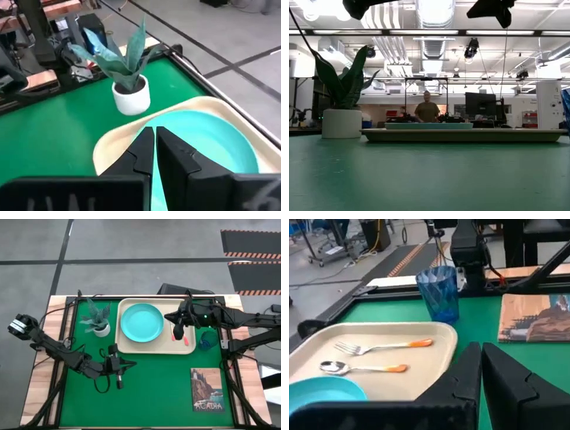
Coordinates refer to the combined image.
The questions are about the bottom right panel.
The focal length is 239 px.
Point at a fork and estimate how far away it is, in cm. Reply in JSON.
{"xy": [381, 347], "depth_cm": 50.2}
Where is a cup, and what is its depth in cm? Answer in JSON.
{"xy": [439, 294], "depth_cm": 50.0}
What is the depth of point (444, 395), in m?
0.060
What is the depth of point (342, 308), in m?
0.674
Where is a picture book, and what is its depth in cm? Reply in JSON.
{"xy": [560, 318], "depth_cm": 47.7}
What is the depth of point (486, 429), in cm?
31.7
